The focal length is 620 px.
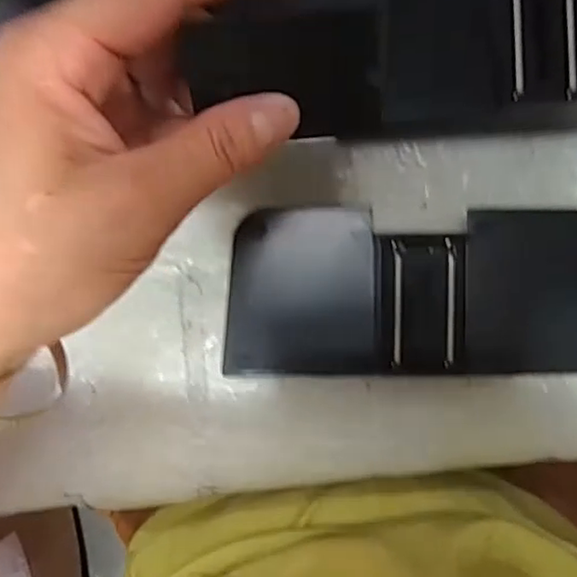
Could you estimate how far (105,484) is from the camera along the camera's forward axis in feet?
0.955

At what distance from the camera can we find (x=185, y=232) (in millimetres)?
282

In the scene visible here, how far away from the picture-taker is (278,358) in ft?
0.876

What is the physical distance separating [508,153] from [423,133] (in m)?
0.040

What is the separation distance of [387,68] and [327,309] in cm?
10.8

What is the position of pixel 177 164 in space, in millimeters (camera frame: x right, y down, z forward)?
(-29, -33, 167)

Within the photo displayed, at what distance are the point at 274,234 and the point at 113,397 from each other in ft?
0.347

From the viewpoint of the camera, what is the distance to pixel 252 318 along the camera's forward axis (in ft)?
0.876

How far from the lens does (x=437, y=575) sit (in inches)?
8.75

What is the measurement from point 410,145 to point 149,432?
17.7 centimetres

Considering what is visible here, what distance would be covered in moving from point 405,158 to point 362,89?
0.036 metres

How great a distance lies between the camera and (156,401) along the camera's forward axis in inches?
11.22

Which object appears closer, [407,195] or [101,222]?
[101,222]

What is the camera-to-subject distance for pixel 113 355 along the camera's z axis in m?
0.285

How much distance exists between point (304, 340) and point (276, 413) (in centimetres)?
4.1

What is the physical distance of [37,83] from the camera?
0.509 feet

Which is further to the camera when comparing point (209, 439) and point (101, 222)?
point (209, 439)

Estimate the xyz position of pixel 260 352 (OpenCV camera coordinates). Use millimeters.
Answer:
(-12, 28, 267)

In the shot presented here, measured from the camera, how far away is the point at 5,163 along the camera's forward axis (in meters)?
0.155

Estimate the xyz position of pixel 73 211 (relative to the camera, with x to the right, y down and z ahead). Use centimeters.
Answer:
(-5.3, -1.9, 15.6)

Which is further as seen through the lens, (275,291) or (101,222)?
(275,291)
